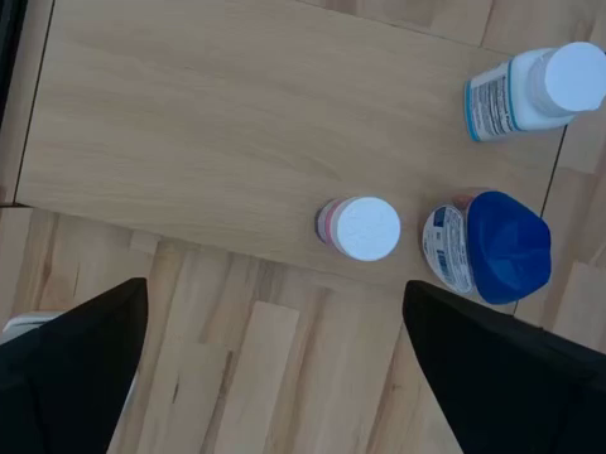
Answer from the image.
Which way, and how far, should the hand shift sideways to be centered on the white bottle seen at (529, 95)?
Answer: right: 16 cm
Robot, how far forward along the gripper's pointing direction is the white bottle seen at (529, 95) from your fingertips?
Answer: about 16 cm
how far is the white bottle seen at (529, 95) off the gripper line vertically in the hand cam
Answer: up: 5 cm
